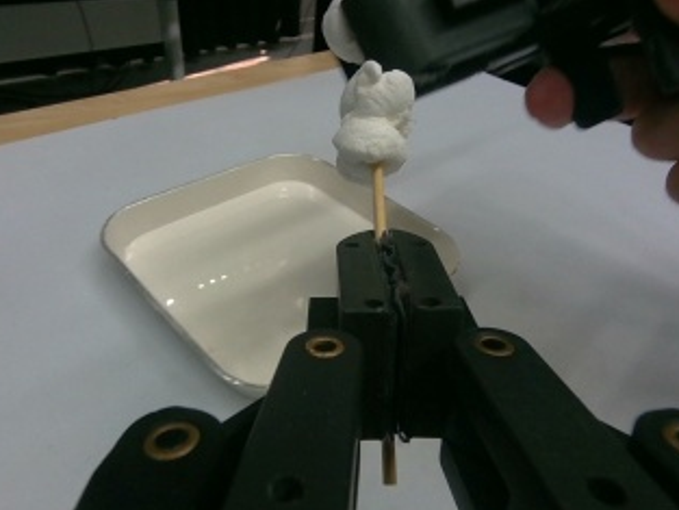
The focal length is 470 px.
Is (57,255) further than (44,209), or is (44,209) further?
(44,209)

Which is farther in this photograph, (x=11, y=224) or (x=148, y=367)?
(x=11, y=224)

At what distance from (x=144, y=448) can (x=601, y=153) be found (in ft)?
1.514

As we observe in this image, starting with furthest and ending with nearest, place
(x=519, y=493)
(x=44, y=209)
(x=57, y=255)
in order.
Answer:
(x=44, y=209), (x=57, y=255), (x=519, y=493)

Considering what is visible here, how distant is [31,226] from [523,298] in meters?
0.282

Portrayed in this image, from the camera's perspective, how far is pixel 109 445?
6.91 inches

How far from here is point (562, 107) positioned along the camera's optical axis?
0.476 feet

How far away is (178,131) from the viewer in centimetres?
37.2

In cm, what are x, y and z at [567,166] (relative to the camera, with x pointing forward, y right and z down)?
(39.4, 19.1, -7.4)

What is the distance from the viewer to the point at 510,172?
0.375 metres

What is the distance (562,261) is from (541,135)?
0.188 m

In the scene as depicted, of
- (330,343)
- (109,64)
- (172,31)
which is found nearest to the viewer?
(330,343)

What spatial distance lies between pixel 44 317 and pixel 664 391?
294 millimetres

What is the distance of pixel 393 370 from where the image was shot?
0.080 metres

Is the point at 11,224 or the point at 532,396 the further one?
the point at 11,224

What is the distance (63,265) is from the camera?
0.806ft

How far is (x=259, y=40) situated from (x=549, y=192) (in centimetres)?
233.7

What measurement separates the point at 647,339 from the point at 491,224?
11.2 centimetres

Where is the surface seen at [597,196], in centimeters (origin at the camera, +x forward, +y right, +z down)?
(35.9, 19.7, -4.5)

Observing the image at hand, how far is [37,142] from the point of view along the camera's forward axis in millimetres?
337

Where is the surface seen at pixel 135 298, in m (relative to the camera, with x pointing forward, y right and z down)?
(0.233, -0.102, 0.022)

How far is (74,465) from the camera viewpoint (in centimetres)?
16.9

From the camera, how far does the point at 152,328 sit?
22.0 centimetres
